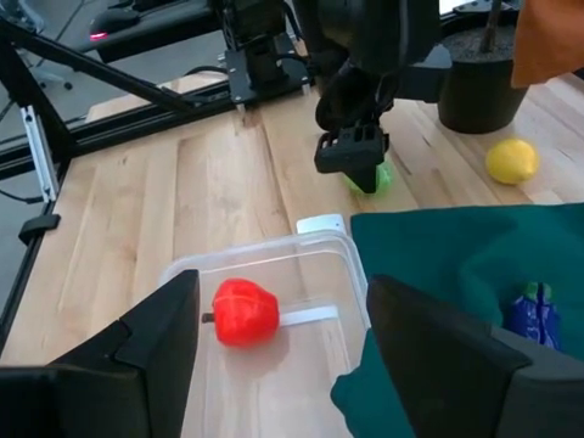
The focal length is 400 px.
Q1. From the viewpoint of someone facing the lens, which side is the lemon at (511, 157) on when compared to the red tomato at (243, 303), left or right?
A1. left

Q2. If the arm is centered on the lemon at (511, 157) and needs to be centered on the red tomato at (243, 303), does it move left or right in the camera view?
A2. left

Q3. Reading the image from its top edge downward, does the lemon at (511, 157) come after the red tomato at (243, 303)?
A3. no

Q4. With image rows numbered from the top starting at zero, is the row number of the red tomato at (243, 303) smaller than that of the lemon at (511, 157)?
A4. no

